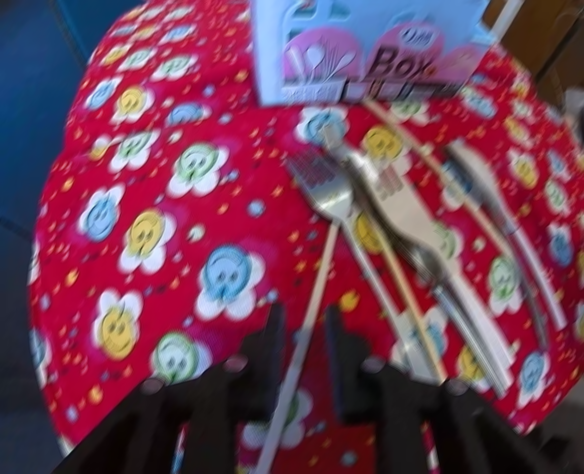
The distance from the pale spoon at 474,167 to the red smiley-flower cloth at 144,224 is 21.5 centimetres.
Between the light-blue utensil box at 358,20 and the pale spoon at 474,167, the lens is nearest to the light-blue utensil box.
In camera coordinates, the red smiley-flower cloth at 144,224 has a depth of 14.8 centimetres.
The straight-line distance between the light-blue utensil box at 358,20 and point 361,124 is 7.4 centimetres.
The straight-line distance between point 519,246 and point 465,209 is 5.3 centimetres.
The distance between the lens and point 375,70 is 15.6 centimetres.
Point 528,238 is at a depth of 14.7 centimetres.
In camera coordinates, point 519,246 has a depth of 14.5 centimetres.
